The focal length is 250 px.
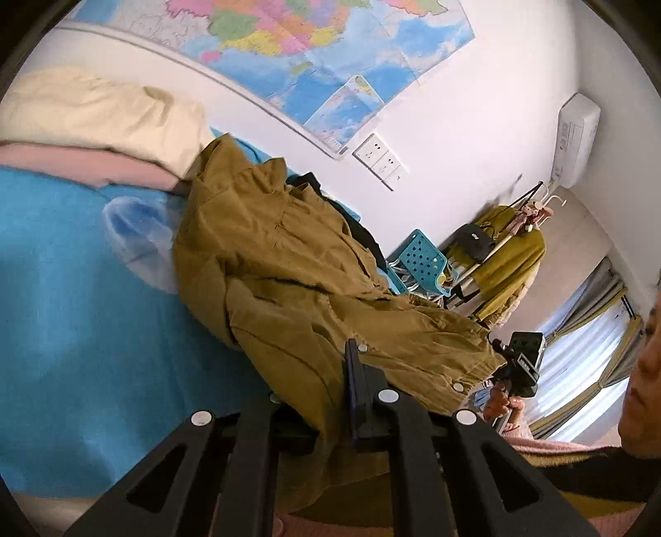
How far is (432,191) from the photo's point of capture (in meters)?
0.908

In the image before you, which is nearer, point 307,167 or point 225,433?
point 225,433

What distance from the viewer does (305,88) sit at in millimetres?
427

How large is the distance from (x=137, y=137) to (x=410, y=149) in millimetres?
735

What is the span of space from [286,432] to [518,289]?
4.813 feet

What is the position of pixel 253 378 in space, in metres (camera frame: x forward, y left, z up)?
(0.211, 0.069, -0.085)

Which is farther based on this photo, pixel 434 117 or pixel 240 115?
pixel 434 117

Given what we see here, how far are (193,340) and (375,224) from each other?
33.15 inches

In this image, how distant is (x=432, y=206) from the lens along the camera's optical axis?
99.3 cm

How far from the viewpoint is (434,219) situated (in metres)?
1.085

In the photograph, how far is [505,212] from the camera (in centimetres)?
112.7

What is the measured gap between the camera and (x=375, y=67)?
0.429 m

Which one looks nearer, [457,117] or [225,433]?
[225,433]

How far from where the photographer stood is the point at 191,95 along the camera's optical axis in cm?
33.1

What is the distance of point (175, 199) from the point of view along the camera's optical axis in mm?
272

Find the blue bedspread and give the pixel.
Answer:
[83,331]

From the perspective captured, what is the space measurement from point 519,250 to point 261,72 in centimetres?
131.9

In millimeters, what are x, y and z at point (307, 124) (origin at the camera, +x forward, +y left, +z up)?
(505, 53, 369)

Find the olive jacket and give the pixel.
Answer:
[298,298]
